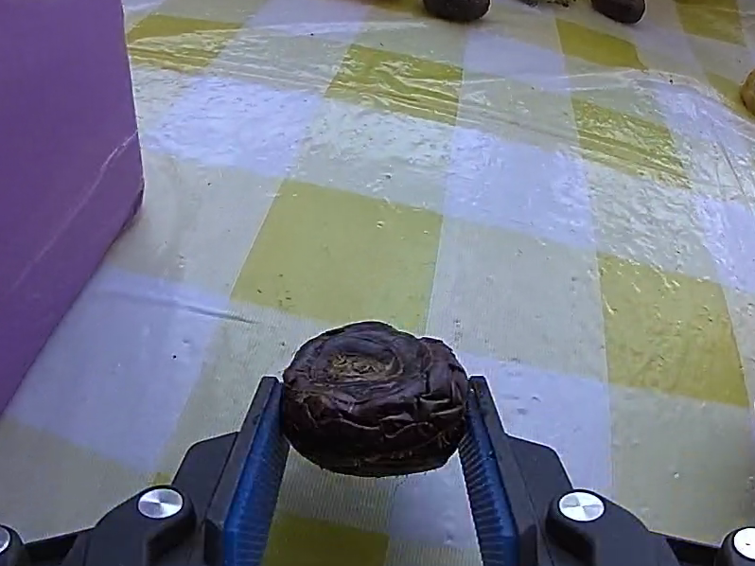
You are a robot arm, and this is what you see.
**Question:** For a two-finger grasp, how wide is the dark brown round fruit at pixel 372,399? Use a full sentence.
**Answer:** From the image, the width of the dark brown round fruit at pixel 372,399 is estimated at 3.4 centimeters.

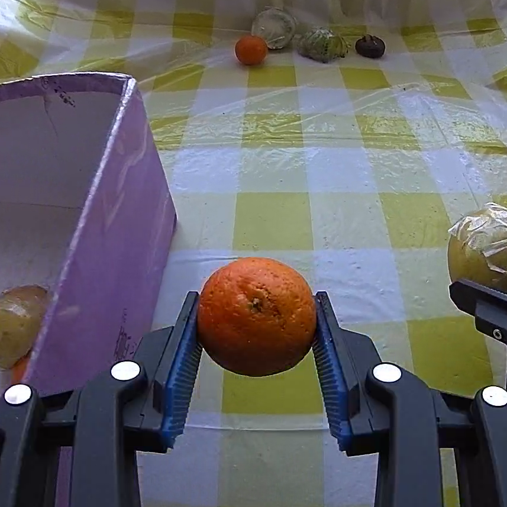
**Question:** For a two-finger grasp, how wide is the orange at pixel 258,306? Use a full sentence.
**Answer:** From the image, the width of the orange at pixel 258,306 is estimated at 3.3 centimeters.

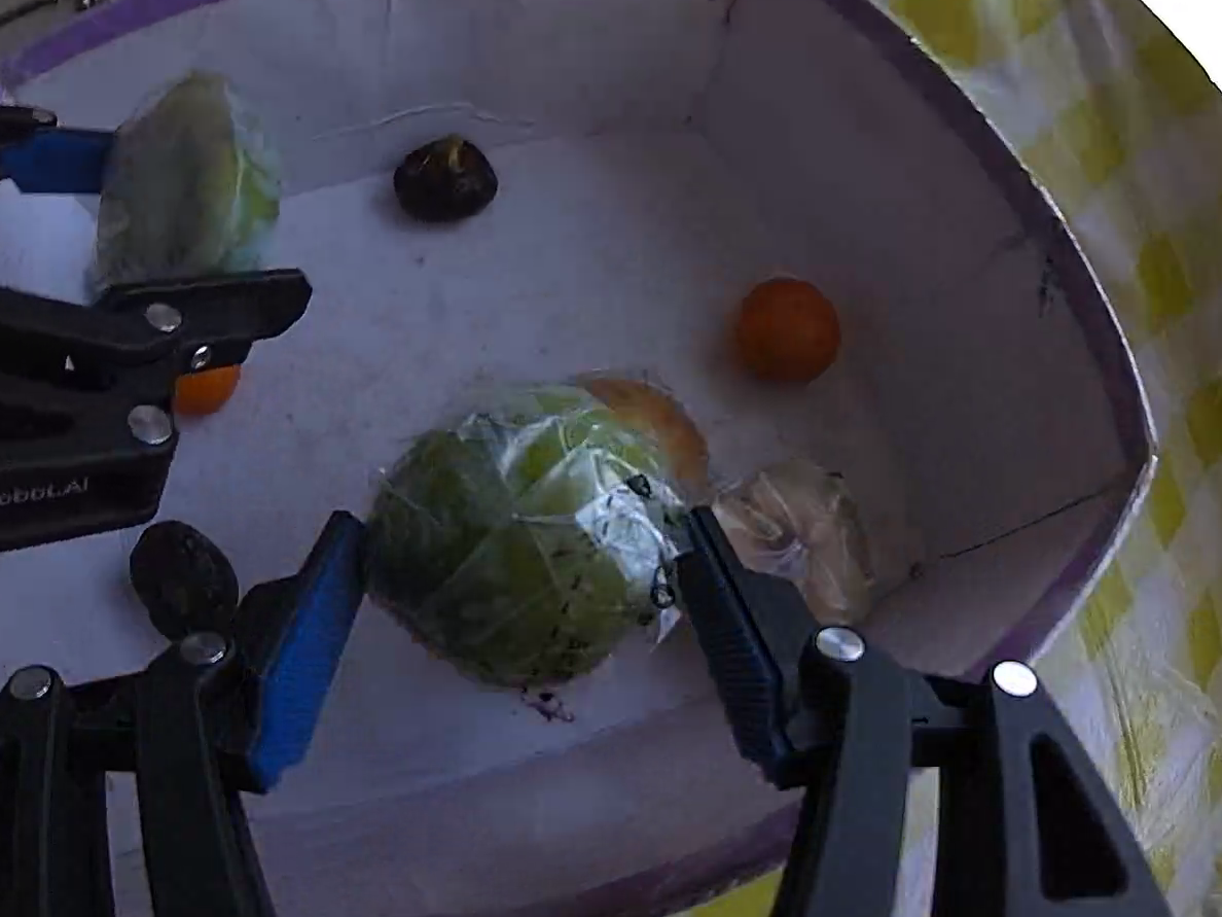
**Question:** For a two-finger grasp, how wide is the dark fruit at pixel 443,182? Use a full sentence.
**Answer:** From the image, the width of the dark fruit at pixel 443,182 is estimated at 4.0 centimeters.

